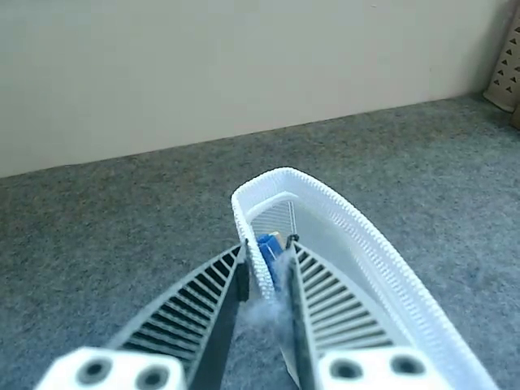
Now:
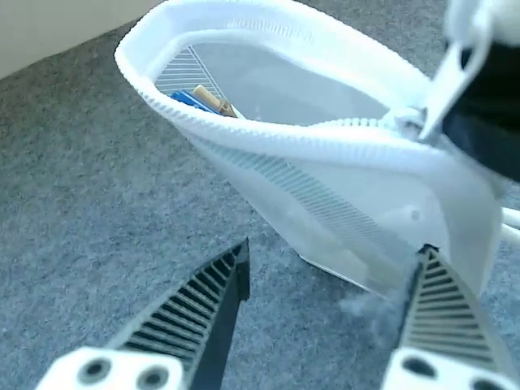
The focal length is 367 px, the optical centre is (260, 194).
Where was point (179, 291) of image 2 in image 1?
on the gripper
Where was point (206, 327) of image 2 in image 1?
on the gripper
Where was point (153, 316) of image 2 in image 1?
on the gripper
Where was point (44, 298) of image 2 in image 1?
out of view
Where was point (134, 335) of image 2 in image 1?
on the gripper
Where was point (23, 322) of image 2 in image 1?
out of view
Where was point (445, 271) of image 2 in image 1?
on the gripper
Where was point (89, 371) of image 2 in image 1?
on the gripper
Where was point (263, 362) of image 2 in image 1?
out of view
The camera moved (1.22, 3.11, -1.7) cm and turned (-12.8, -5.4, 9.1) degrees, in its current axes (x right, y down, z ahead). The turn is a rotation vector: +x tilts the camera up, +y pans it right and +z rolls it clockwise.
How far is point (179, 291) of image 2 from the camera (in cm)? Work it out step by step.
Same point in image 1: it moves with the camera, so can't triangulate
Depth ≈ 10.8 cm
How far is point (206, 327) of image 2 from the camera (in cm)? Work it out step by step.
Same point in image 1: it moves with the camera, so can't triangulate
Depth ≈ 9.5 cm
